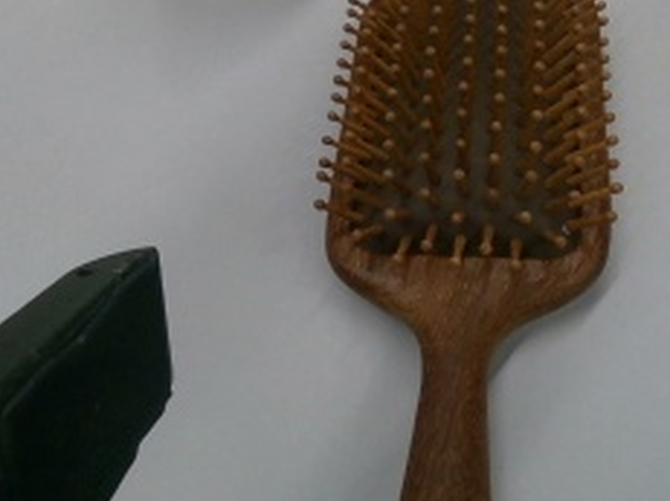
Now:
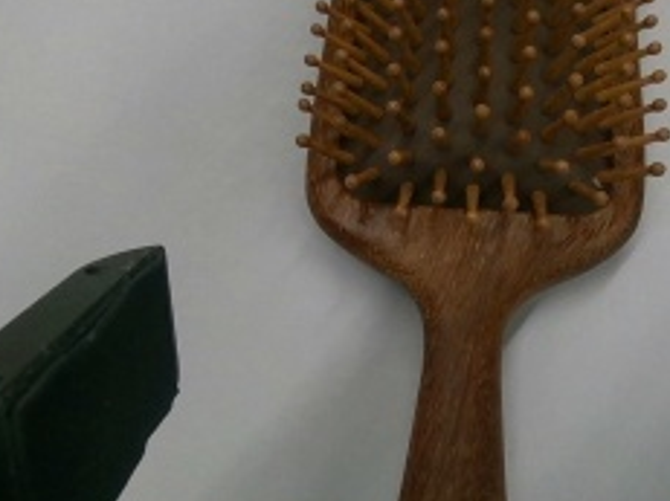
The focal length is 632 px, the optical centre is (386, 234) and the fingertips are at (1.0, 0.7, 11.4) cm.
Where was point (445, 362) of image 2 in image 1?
[437, 384]
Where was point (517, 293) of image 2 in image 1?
[500, 326]
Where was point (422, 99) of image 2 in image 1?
[415, 168]
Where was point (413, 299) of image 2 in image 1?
[413, 333]
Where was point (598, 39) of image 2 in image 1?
[563, 112]
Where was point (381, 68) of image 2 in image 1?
[381, 144]
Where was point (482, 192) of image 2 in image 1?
[468, 241]
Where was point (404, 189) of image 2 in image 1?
[403, 241]
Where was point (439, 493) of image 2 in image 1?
[431, 493]
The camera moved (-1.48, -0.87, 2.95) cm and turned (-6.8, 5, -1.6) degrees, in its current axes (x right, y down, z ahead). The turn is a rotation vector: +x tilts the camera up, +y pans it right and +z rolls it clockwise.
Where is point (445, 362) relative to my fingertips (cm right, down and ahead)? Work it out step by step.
Match in image 1: (437, 384)
Lens distortion: small
With the camera's turn undone = (437, 384) rotated by (6.8, -5, 1.6) degrees = (378, 307)
Parallax in x = 378 - 445 = -67 px
Pixels from centre = 378 - 386 = -8 px
Depth = (focal length · move right - pixels from centre · move ahead) / parallax = (632 · (-1.48) - (-8) · 2.95) / (-67) = (-935.36 - (-23.6)) / (-67) = -911.76 / (-67) = 13.6 cm
Right of the camera = (x - centre x) · depth / focal length = (445 - 386) · 13.6 / 632 = 1.3 cm
Down from the camera = (y - centre y) · depth / focal length = (362 - 234) · 13.6 / 632 = 2.8 cm
Offset = (right, down, depth) - fingertips = (1.3, 2.8, 13.6) - (1.0, 0.7, 11.4) = (0.3, 2.1, 2.2) cm
Between the fingers? no
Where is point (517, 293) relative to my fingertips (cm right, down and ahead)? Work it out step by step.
Match in image 1: (500, 326)
Lens distortion: small
With the camera's turn undone = (500, 326) rotated by (6.8, -5, 1.6) degrees = (441, 252)
Parallax in x = 441 - 517 = -76 px
Pixels from centre = 441 - 386 = 55 px
Depth = (focal length · move right - pixels from centre · move ahead) / parallax = (632 · (-1.48) - 55 · 2.95) / (-76) = (-935.36 - 162.25) / (-76) = -1097.61 / (-76) = 14.4 cm
Right of the camera = (x - centre x) · depth / focal length = (517 - 386) · 14.4 / 632 = 3.0 cm
Down from the camera = (y - centre y) · depth / focal length = (293 - 234) · 14.4 / 632 = 1.3 cm
Offset = (right, down, depth) - fingertips = (3.0, 1.3, 14.4) - (1.0, 0.7, 11.4) = (2.0, 0.6, 3.0) cm
Between the fingers? no
